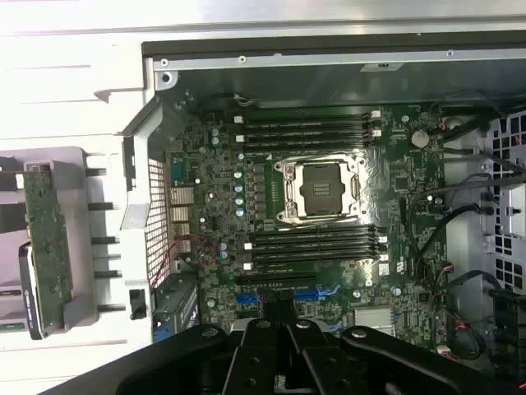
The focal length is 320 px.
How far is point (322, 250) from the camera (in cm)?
36.3
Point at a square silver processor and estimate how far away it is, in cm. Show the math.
Pixel: (320, 184)
Opposite edges: (284, 191), (359, 186)
Size in pixels = √((359 − 284)² + (191 − 186)²) = 75 px
True size ≈ 8.3 cm
Distance = focal length × true size / size in pixels = 320 × 8.3 / 75 = 35.4 cm
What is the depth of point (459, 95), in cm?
32.9
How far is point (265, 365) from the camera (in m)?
0.081
